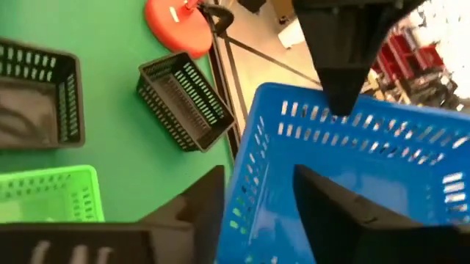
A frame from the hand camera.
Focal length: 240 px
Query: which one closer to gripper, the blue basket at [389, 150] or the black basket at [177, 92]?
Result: blue basket
